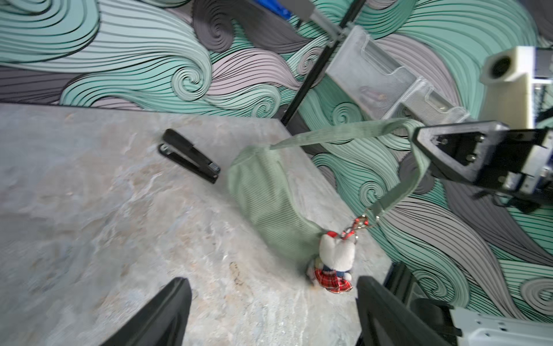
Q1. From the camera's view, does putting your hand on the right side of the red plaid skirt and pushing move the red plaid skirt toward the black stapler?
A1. yes

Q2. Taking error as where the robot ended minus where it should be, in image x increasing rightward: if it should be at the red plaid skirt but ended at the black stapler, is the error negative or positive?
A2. negative

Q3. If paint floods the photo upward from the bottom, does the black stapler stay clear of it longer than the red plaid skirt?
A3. yes

